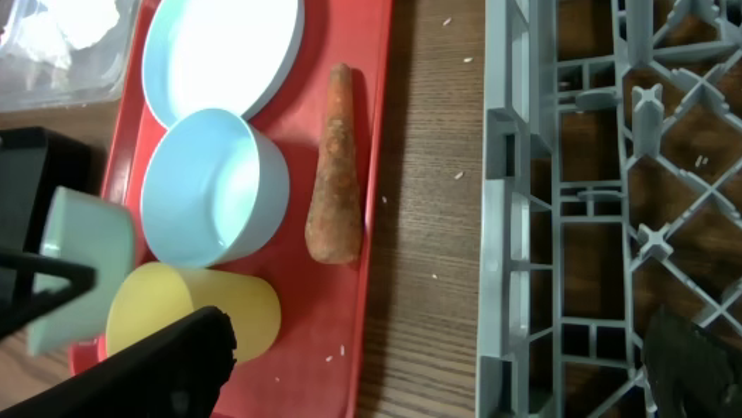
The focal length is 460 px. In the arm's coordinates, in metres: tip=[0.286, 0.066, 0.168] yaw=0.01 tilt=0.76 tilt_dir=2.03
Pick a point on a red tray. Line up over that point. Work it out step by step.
Red tray: pixel (288, 383)
Going straight down, the gripper lands at: (535, 303)
Offset right in the picture ≈ -0.186 m
Offset up in the picture ≈ -0.062 m
Picture right, in the arm's axes = (cos(yaw), sin(yaw)) = (cos(0.01), sin(0.01)) = (1.000, 0.010)
Picture up, in the arm's axes = (-sin(yaw), cos(yaw)) = (-0.010, 1.000)
Move = offset right × picture right + offset up × picture up = -0.186 × (1.000, 0.010) + (-0.062) × (-0.010, 1.000) = (-0.185, -0.064) m
Goal = tip + move = (0.286, 0.066) + (-0.185, -0.064) = (0.101, 0.002) m
Distance to move = √((-0.185)² + (-0.064)²) = 0.196 m
Lined up to begin with (within 0.02 m)? 0.196 ≥ 0.02, so no
